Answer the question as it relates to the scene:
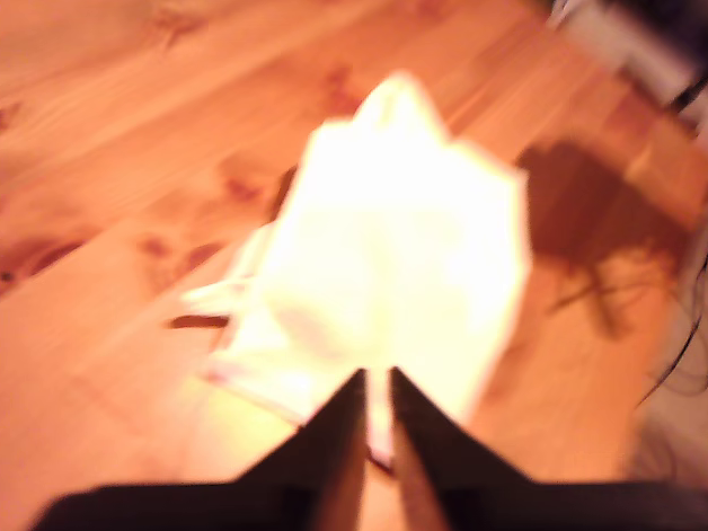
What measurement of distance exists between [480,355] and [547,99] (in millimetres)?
257

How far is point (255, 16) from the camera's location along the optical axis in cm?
36.0

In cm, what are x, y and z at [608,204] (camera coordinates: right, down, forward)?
(19.9, -4.8, 39.7)

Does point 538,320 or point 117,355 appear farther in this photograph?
point 538,320

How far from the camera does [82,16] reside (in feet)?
1.024

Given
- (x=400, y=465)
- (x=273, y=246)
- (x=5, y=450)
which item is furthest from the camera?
(x=273, y=246)

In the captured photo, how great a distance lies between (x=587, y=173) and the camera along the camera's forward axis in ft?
1.334

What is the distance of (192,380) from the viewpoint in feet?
0.773

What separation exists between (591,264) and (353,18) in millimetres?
255

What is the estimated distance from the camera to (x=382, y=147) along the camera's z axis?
0.341 m

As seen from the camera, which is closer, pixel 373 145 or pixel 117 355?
pixel 117 355

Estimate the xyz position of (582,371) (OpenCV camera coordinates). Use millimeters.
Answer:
(142, 66, 313)

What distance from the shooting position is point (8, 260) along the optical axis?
0.234m

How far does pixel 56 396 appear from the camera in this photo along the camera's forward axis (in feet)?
0.708

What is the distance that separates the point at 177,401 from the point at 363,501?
9.6cm

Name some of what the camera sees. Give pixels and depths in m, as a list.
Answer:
- towel (397, 267): 0.303 m

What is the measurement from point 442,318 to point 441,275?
0.094 feet

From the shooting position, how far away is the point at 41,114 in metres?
0.272
